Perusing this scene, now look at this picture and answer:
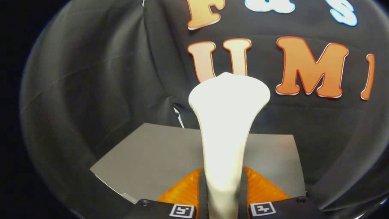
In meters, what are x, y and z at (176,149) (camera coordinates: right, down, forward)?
(-0.050, 0.119, 0.354)

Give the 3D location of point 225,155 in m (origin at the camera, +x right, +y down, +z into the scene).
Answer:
(0.026, 0.047, 0.114)

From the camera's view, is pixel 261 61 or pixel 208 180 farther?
pixel 261 61

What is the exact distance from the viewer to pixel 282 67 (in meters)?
0.513

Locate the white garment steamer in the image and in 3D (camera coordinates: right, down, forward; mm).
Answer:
(225, 133), at (28, 25, 121)

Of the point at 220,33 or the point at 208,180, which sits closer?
the point at 208,180

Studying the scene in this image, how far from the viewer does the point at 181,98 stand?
3.061 ft

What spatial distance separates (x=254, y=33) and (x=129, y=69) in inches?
27.22

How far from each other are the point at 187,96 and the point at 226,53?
0.409m

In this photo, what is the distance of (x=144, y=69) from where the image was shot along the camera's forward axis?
0.810m

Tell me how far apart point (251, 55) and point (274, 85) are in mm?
201

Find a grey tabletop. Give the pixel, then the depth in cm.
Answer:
(151, 159), 33.1 cm

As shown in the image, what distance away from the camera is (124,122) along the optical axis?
0.727 meters

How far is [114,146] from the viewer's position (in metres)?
0.665

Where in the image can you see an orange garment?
(262, 189)

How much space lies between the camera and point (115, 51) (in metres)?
0.630

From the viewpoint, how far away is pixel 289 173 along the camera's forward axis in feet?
0.637

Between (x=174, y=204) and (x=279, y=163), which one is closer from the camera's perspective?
(x=174, y=204)

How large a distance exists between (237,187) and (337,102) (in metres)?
0.684

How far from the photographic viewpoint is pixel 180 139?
39.8 centimetres
